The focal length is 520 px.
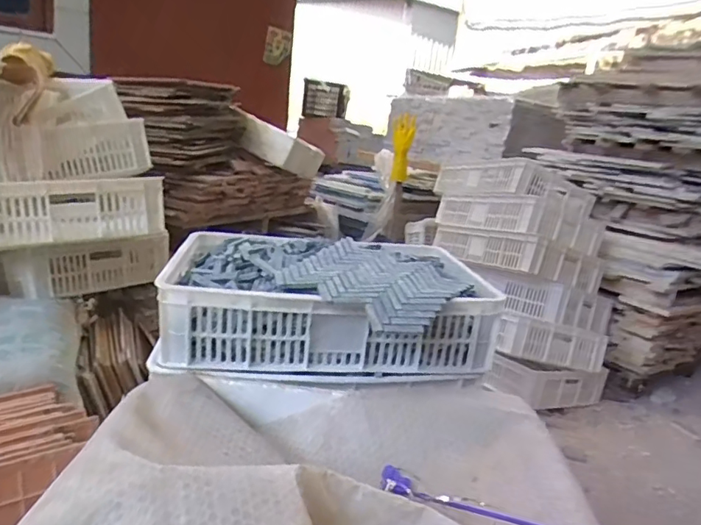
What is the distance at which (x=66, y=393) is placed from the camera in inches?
41.07

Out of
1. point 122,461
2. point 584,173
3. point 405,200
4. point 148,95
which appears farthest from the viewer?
point 405,200

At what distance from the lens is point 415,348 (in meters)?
0.868

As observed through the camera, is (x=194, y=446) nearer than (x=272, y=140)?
Yes

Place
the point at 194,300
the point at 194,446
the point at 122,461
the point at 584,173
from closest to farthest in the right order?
the point at 122,461 < the point at 194,446 < the point at 194,300 < the point at 584,173

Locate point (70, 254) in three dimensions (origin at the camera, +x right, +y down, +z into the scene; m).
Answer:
(-0.682, -0.021, 1.275)

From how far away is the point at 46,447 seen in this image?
86.8 cm

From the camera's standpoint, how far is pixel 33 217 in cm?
104.9

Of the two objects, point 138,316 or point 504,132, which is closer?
point 138,316

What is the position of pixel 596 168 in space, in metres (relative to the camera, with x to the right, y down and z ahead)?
(0.994, -0.383, 2.119)

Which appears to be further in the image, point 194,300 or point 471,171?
point 471,171

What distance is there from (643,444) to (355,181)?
159.3 cm

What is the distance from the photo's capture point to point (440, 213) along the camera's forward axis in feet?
7.779

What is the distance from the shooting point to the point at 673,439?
5.580ft

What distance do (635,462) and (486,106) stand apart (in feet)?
5.718

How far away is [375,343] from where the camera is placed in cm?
85.2

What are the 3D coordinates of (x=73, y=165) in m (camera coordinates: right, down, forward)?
(-0.649, -0.227, 1.225)

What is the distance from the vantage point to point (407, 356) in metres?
0.875

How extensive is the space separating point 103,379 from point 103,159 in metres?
0.522

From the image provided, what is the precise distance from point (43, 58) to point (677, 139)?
1.950 m

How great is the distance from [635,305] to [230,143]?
1584mm

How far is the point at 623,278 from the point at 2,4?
2433mm

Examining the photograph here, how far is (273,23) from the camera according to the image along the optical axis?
2.212 m
